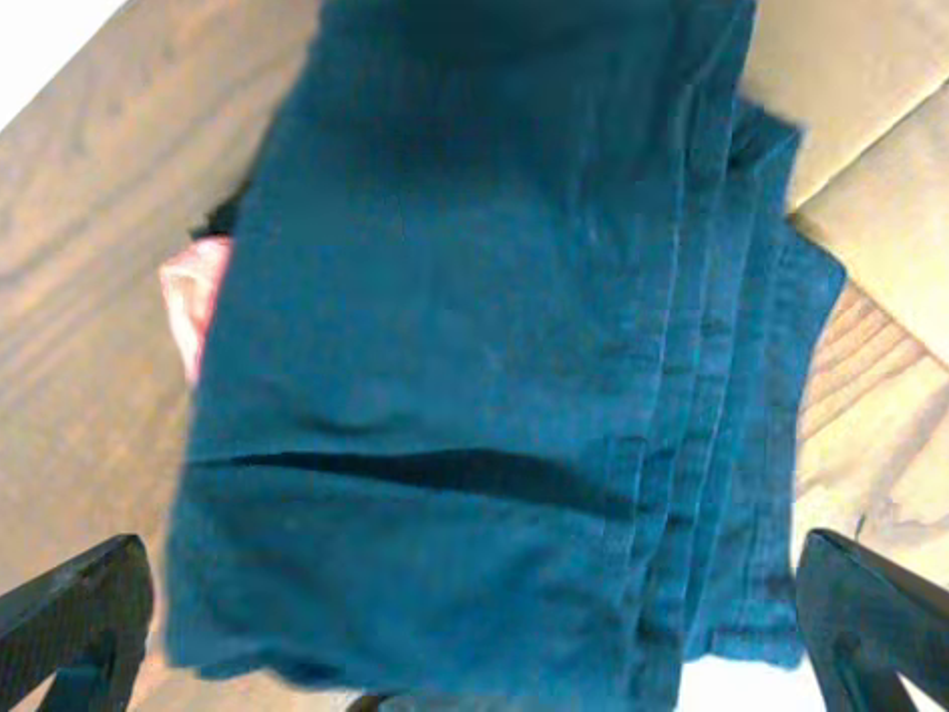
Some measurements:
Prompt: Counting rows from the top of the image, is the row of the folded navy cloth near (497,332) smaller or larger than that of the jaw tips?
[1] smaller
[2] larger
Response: 1

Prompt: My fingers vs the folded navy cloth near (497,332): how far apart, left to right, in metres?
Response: Right by 0.011 m

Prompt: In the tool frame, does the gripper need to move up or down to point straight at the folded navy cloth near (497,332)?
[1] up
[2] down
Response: 2

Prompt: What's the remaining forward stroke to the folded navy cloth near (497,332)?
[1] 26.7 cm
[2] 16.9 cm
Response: 2

